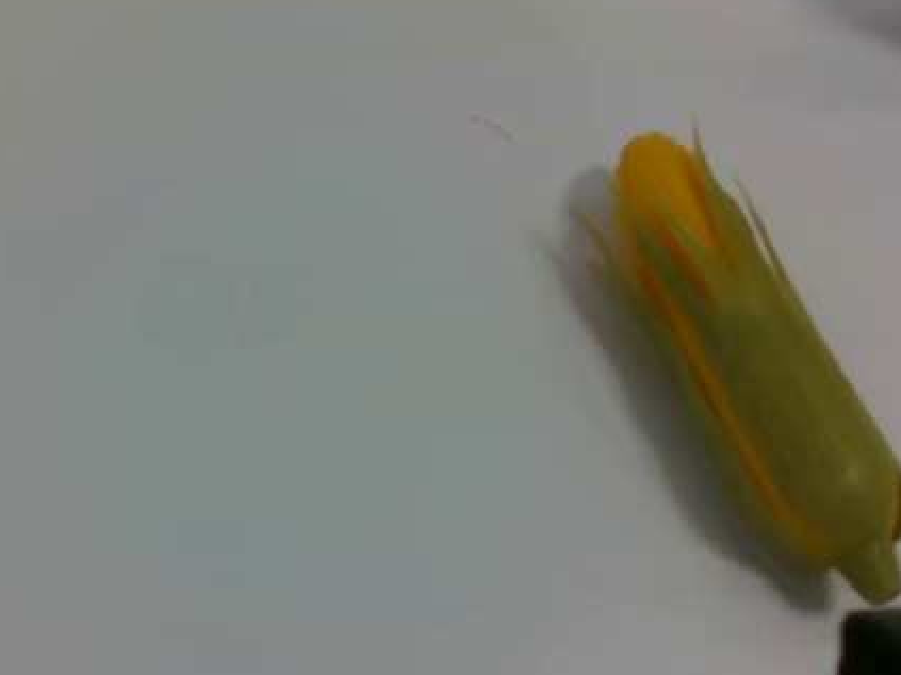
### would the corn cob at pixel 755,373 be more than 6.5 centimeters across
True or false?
False.

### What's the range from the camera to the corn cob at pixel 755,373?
Approx. 0.415 meters.

